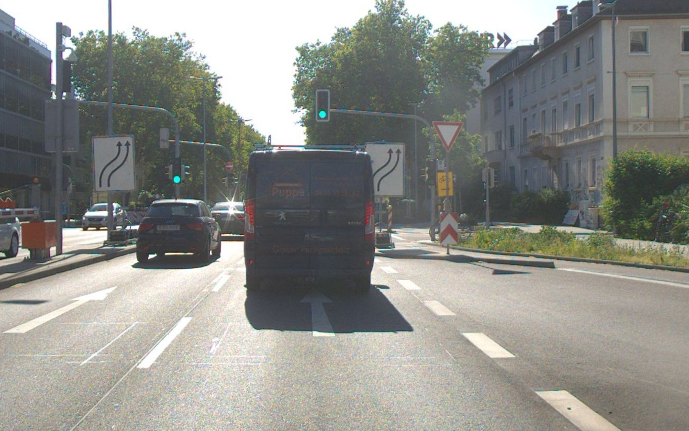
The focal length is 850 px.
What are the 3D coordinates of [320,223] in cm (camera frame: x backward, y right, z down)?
(-1263, -37, 12)

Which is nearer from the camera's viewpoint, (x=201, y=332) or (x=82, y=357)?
(x=82, y=357)

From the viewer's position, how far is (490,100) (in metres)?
78.2

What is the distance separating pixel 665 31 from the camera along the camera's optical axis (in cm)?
4842

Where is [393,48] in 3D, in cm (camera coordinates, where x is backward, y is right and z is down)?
(-7824, 461, -1474)

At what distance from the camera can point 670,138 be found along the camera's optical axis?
159 ft

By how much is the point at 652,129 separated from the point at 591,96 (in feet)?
14.2

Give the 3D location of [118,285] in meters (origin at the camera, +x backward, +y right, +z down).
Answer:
(-14.61, -3.93, 1.15)

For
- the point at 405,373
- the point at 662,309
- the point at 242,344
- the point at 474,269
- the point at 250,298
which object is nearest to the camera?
the point at 405,373

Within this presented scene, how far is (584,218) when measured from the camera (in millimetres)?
50862

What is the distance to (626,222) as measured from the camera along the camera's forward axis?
31.8 m

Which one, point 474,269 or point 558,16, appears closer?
point 474,269

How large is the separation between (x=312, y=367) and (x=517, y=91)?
62.8 m

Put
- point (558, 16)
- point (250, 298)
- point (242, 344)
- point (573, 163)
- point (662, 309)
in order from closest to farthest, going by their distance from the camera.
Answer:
point (242, 344) < point (662, 309) < point (250, 298) < point (573, 163) < point (558, 16)

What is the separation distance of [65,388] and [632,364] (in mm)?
4893

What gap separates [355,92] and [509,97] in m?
13.9

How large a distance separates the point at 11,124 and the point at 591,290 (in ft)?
235

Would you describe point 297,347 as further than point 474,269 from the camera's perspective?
No

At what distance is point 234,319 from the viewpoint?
413 inches

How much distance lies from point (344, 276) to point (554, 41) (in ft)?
174

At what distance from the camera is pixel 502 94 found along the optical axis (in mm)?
73441

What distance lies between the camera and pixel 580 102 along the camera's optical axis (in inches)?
2075

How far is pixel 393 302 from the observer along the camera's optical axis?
12.5m
